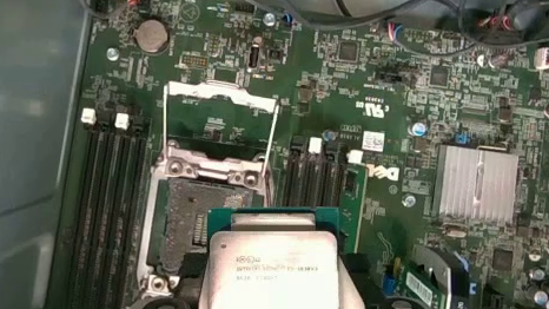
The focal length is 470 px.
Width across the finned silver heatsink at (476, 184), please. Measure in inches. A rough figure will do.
2 inches
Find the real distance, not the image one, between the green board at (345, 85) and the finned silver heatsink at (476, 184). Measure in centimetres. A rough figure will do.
10 centimetres
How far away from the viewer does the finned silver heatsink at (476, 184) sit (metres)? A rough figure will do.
0.28 metres
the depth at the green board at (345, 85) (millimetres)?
291 millimetres
